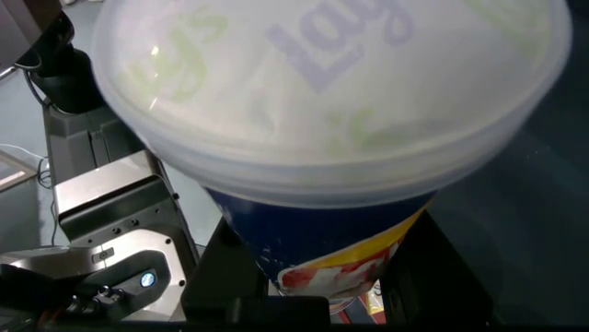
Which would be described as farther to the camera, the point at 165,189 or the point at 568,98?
the point at 165,189

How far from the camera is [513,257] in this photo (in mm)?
195

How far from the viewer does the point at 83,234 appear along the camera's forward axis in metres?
0.406

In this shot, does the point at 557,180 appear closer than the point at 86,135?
Yes

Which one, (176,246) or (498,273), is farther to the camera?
(176,246)

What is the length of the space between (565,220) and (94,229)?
50.1 cm

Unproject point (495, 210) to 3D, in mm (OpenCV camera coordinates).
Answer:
(144, 31, 211)

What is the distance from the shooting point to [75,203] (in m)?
0.399

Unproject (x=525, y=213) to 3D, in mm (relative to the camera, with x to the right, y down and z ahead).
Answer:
(163, 32, 208)

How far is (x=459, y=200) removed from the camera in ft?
0.719

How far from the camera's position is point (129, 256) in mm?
376

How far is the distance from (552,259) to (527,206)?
37 millimetres

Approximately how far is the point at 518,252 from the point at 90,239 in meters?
0.469

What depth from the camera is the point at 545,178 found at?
21.8 centimetres

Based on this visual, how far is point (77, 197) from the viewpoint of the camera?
0.404 meters

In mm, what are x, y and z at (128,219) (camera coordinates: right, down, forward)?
(-228, 72, 419)

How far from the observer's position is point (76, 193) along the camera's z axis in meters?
0.406

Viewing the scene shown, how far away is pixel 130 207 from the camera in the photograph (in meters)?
0.419

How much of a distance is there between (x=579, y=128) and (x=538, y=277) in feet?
0.428

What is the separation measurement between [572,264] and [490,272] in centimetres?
4.9
